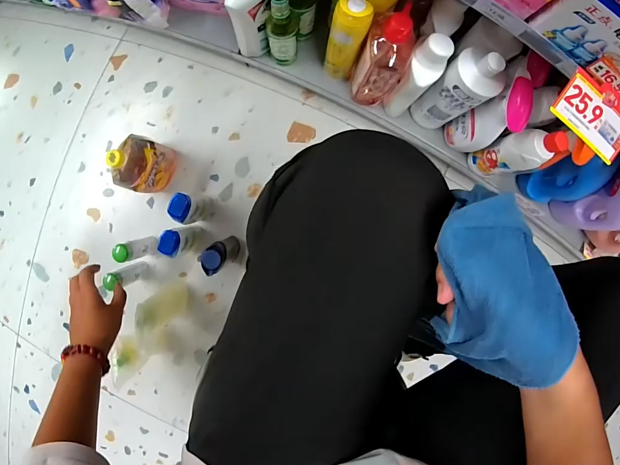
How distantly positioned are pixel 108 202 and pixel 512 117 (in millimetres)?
768

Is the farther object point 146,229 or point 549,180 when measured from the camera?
point 146,229

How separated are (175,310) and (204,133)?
36.3 cm

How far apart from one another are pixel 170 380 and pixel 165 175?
45.2 cm

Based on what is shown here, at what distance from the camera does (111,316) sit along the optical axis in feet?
1.536

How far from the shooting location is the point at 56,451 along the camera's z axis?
26.6 cm

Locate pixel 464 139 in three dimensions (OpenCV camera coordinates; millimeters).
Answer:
(260, -163, 594)

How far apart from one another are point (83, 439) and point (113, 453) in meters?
0.619

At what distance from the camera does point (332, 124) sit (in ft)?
2.446

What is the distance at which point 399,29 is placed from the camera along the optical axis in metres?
0.427

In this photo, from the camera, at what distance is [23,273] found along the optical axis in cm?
72.6

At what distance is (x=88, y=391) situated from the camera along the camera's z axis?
1.177ft

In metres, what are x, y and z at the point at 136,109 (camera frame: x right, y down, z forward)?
(-0.366, -0.275, 0.727)

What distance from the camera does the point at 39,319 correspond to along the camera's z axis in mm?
735

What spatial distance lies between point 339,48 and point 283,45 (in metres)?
0.098

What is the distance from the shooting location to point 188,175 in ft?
2.423

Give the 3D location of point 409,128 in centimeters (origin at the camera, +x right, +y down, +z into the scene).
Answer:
(18.8, -20.0, 68.5)

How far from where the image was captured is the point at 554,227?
2.229 ft

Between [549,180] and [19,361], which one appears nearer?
[549,180]

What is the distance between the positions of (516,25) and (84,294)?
622 mm
